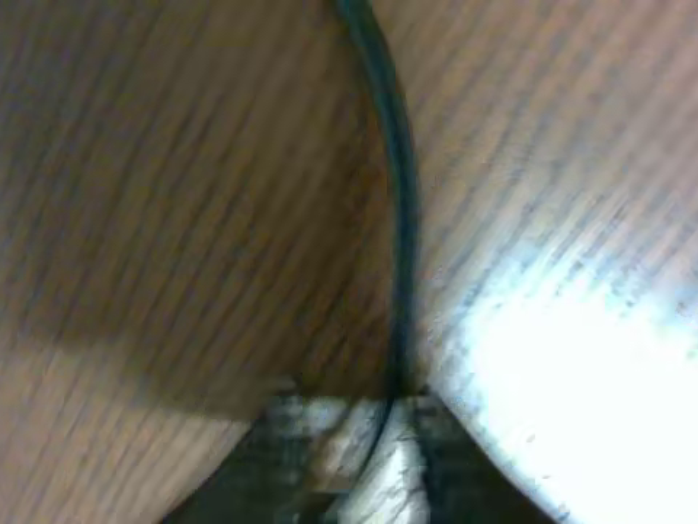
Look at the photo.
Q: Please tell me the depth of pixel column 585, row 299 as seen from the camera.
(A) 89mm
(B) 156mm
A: (A)
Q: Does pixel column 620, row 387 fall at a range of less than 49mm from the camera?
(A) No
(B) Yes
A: (A)
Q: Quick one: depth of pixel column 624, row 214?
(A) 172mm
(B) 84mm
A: (B)
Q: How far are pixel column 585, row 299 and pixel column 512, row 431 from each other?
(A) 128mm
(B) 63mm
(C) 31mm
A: (C)
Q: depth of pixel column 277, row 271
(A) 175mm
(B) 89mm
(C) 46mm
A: (B)
